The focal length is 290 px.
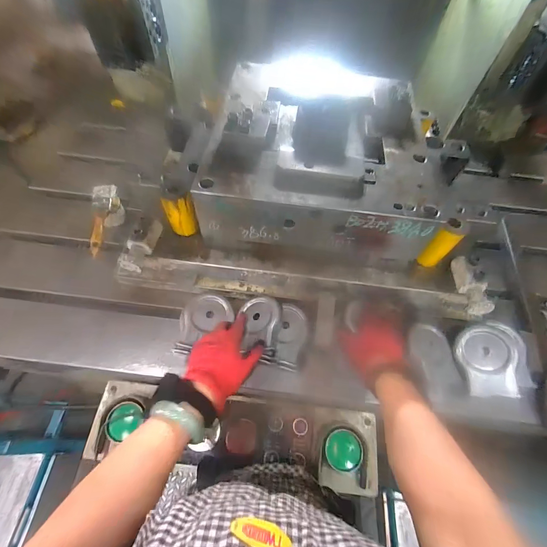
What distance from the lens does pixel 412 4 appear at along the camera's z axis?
1106 millimetres

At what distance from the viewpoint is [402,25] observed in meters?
1.157

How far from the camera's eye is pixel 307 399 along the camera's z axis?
1.955 feet

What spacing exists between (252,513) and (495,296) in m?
0.786

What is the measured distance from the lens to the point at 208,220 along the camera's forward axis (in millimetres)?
489

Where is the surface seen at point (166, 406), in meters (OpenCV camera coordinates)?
(-0.133, 0.164, 0.354)

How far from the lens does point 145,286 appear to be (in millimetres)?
637

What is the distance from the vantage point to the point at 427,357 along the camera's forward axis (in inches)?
22.61

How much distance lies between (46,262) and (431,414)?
78.5 cm

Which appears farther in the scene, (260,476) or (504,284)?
(504,284)

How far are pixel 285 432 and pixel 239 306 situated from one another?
266mm

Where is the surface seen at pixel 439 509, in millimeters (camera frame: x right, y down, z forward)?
(153, 218, 265)

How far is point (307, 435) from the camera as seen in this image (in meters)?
0.567

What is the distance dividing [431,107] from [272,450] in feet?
4.133

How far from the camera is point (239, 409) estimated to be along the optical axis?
0.566 metres

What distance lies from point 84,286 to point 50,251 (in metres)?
0.110

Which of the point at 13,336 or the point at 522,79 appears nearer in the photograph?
the point at 522,79

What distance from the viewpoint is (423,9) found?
1.104 meters

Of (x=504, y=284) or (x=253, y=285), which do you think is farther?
(x=504, y=284)

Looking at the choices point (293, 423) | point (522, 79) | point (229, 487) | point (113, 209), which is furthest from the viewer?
point (113, 209)

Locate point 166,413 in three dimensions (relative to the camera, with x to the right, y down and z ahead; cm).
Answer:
(-13.2, 17.1, 35.1)

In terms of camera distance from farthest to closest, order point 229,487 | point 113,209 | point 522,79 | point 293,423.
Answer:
point 113,209, point 293,423, point 522,79, point 229,487

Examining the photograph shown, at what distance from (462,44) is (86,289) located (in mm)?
1339
